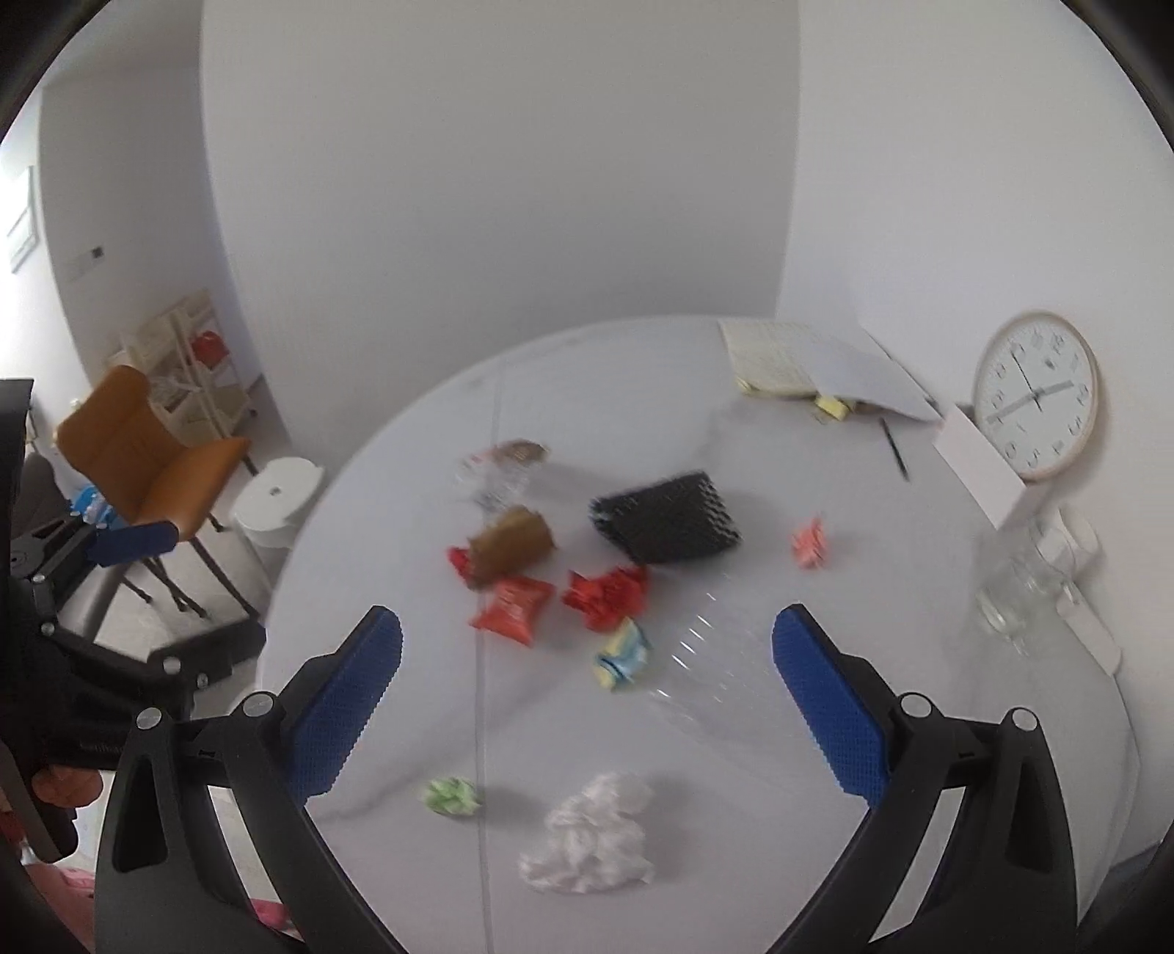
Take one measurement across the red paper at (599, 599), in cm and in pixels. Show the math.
Real size ≈ 7.2 cm
Edge pixels: (561, 599), (644, 599)
Apparent size = 644 - 561 = 83 px
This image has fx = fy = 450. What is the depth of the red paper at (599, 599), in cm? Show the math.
Distance from the camera = focal length × real size / apparent size = 450 × 7.2 / 83 = 39.0 cm
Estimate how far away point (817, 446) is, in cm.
57.5
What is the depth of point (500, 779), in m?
0.28
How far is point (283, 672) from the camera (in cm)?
33.6
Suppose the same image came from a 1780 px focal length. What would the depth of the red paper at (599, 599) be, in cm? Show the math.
Distance from the camera = focal length × real size / apparent size = 1780 × 7.2 / 83 = 154.4 cm
